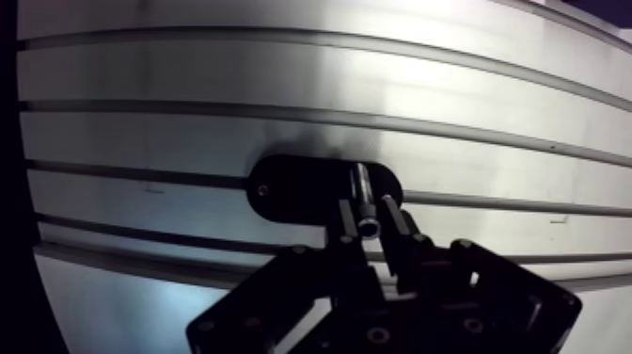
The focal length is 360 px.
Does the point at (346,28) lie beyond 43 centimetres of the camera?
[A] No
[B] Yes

A

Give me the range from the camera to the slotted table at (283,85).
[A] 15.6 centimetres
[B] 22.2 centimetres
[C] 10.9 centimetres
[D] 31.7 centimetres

B

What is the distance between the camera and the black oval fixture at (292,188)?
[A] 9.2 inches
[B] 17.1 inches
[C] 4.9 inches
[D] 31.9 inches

A

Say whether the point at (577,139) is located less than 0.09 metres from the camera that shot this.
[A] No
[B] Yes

A

